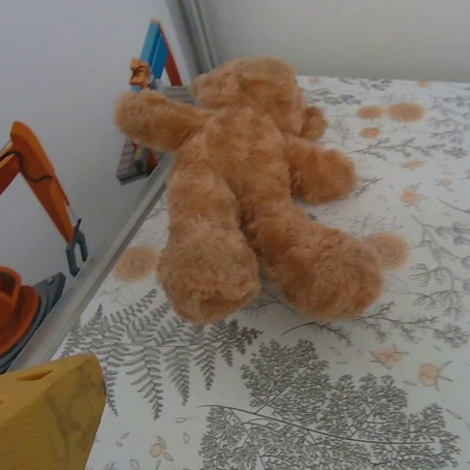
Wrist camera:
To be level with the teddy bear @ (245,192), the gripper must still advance 23cm.
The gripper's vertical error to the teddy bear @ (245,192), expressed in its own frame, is 4cm down.
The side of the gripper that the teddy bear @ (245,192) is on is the left.
